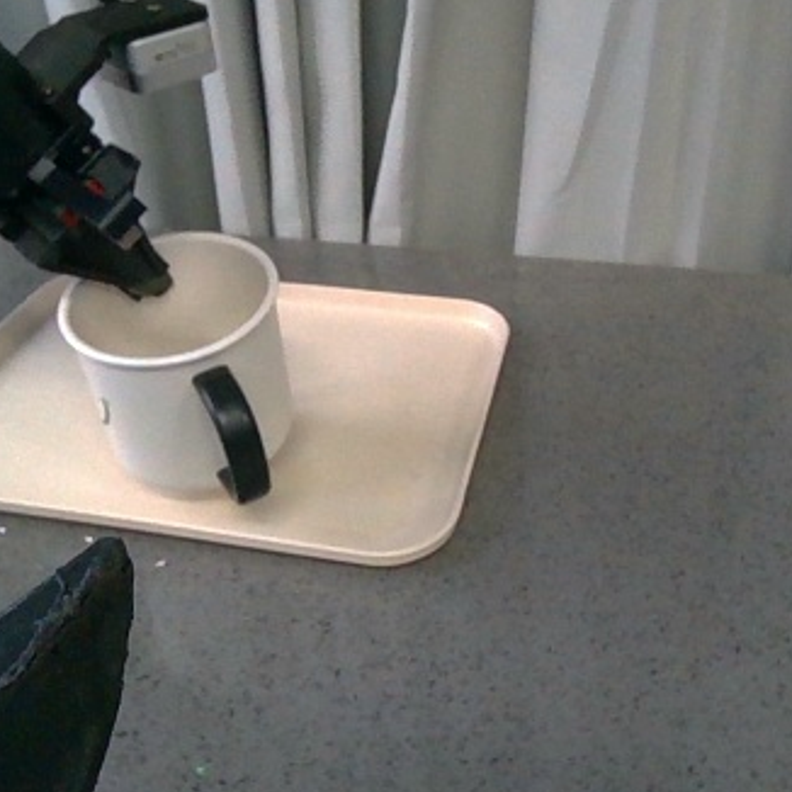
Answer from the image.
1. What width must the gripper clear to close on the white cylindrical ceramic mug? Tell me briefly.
Around 8.8 centimetres across.
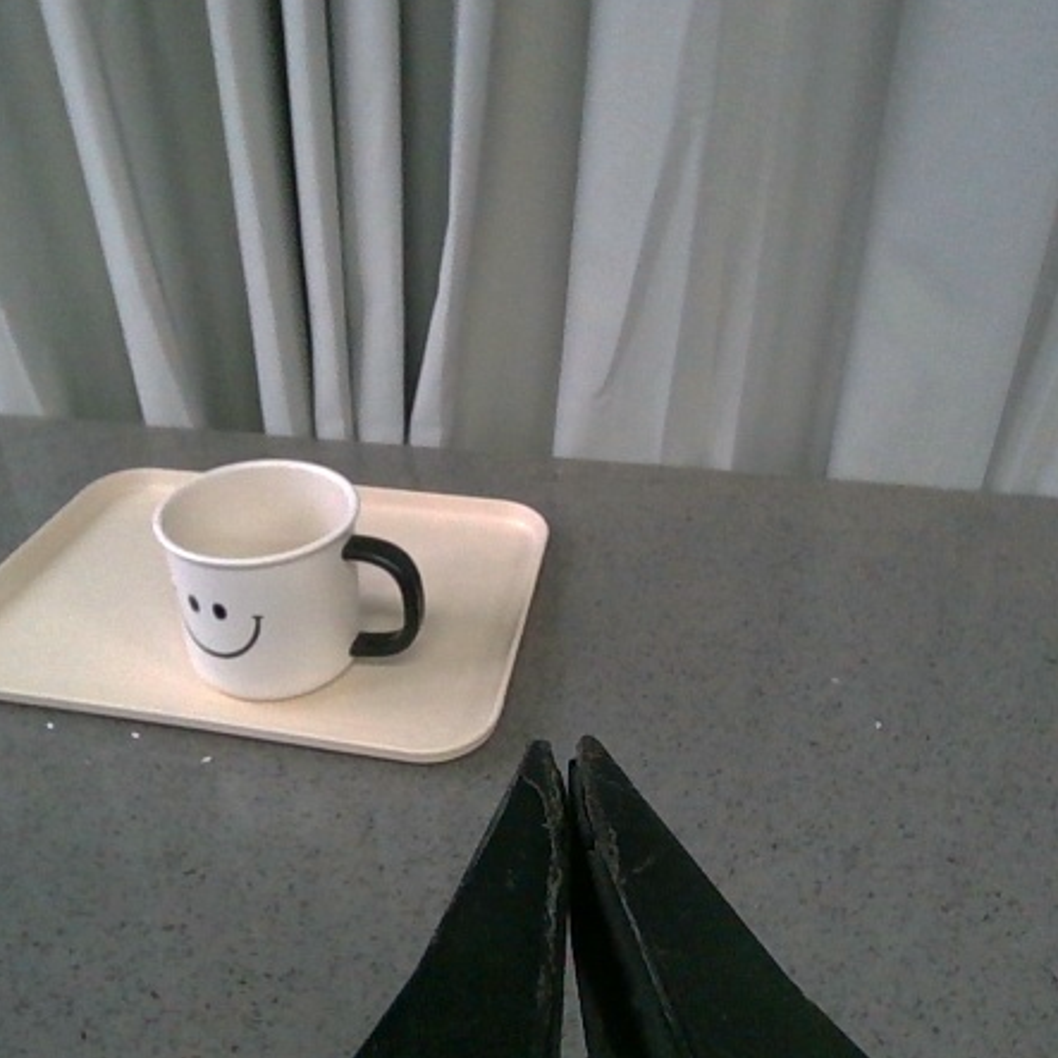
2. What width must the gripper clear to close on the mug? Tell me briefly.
Around 9.8 centimetres across.
